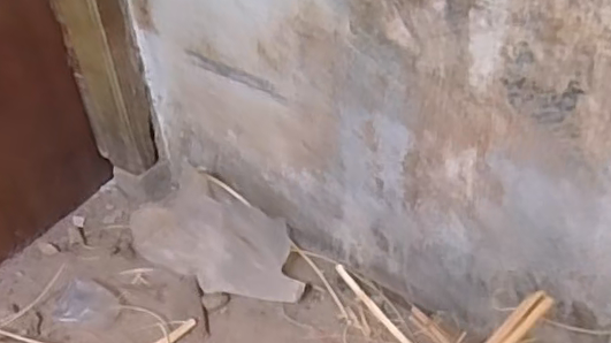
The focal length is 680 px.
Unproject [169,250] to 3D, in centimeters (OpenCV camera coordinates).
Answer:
(-21.6, 12.5, 107.7)

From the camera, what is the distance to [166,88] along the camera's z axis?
3.636ft

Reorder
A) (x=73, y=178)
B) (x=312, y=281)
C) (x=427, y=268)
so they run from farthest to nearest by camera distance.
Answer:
(x=73, y=178), (x=312, y=281), (x=427, y=268)

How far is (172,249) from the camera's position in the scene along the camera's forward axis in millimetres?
1076

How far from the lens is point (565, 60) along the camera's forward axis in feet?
2.17

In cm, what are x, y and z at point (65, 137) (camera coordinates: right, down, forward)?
(-40.9, -5.8, 115.3)

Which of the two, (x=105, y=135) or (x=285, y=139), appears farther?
(x=105, y=135)

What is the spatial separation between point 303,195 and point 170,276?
0.25 m

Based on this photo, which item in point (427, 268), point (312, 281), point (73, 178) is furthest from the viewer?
point (73, 178)

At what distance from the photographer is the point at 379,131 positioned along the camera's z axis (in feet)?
2.83

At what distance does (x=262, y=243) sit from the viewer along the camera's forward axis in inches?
41.29

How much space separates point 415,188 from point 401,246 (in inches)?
4.66

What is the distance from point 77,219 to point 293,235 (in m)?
0.39

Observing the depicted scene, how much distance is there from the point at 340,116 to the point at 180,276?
1.271ft

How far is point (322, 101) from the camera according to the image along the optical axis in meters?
0.90

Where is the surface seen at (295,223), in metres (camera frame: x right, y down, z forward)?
(-0.017, 0.085, 1.101)

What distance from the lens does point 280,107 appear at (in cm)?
95.8

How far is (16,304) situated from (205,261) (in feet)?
1.00

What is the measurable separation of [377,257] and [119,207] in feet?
1.59

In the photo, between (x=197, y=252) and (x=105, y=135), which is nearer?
(x=197, y=252)

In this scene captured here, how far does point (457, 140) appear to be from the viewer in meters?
0.80

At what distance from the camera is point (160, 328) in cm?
99.9
